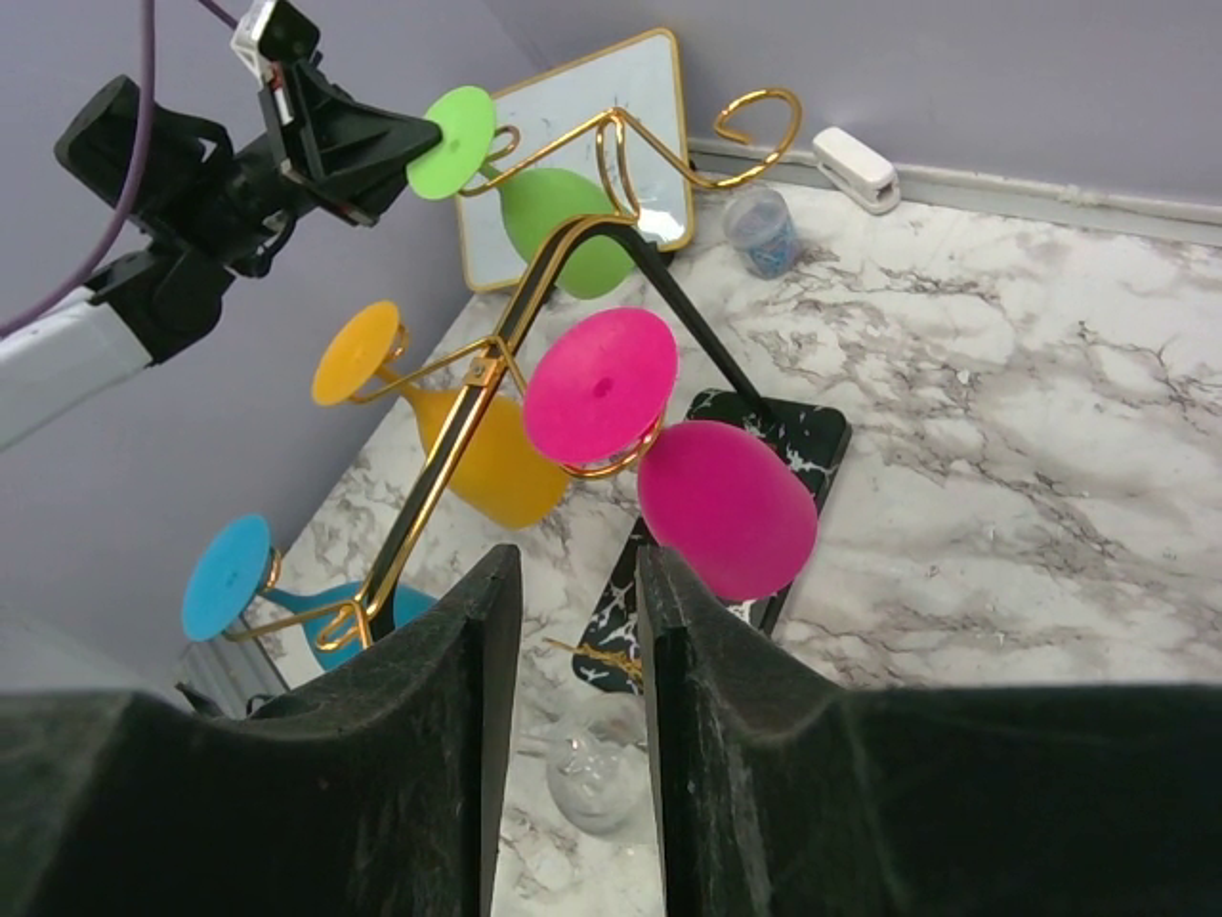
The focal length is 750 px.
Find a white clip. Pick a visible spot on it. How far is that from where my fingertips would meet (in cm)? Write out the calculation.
Where the fingertips would meet: pixel (579, 554), depth ~ 14.9 cm
White clip: pixel (846, 161), depth ~ 65.8 cm
Forward = object depth - fingertip depth = 65.8 - 14.9 = 50.9 cm
Right of the fingertips ~ 21.1 cm
Down from the fingertips ~ -28.3 cm
Straight-line distance = sqrt(forward**2 + right**2 + down**2) = sqrt(50.9**2 + 21.1**2 + (-28.3)**2) = 61.9 cm
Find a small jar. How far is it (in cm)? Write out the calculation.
Location: (757, 220)
Edge pixels: (733, 248), (791, 219)
Size in the image = sqrt((791 - 733)**2 + (248 - 219)**2) = 65 px
Physical size ~ 5.5 cm
Depth = focal length * physical size / size in the image = 750 * 5.5 / 65 = 63.5 cm
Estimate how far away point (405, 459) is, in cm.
85.6
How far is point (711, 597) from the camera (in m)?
0.113
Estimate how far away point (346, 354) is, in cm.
46.5
